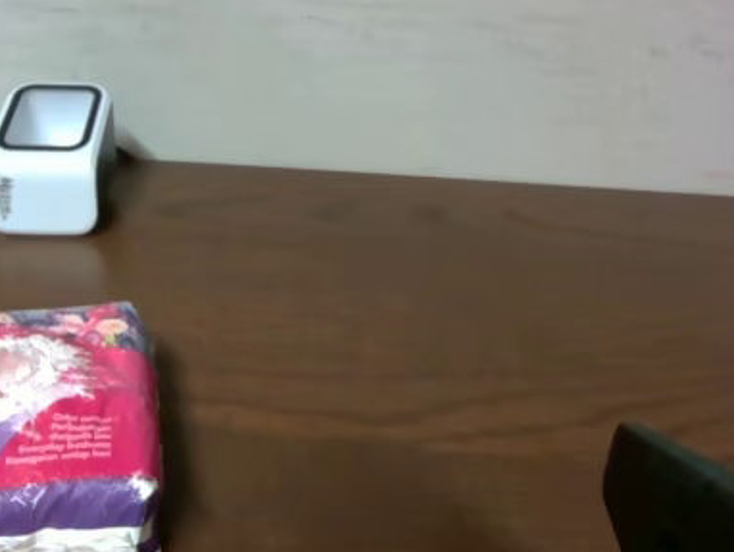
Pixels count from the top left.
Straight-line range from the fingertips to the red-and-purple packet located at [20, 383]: 7.5 in.
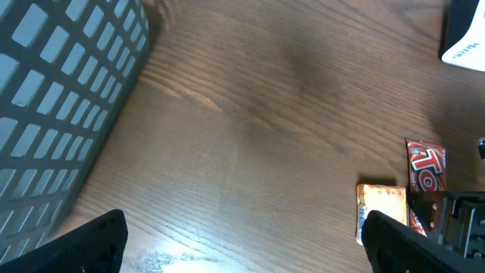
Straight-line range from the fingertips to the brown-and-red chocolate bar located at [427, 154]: 13.9 in.
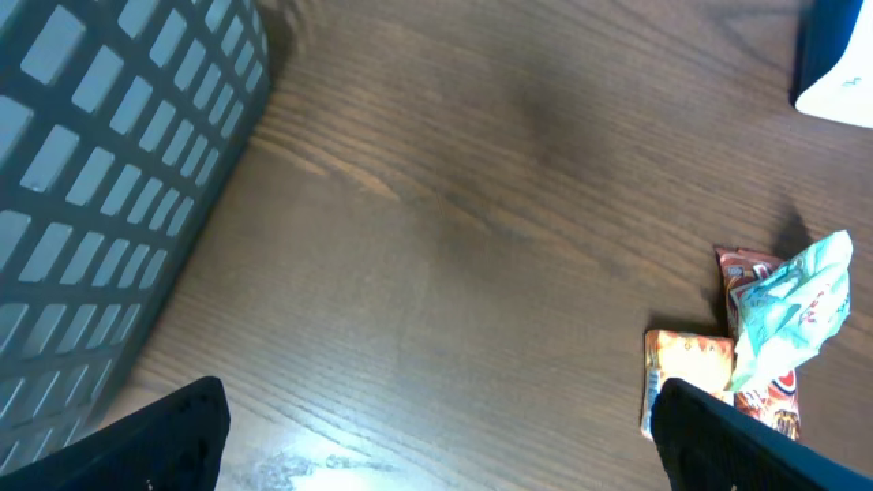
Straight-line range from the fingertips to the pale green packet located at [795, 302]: 12.0 in.
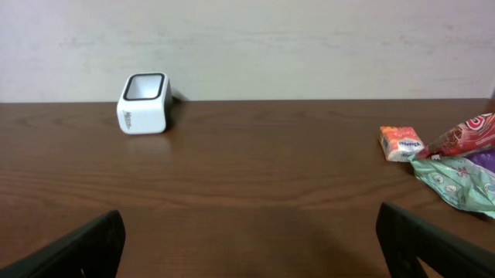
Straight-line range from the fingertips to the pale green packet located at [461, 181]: 13.7 in.
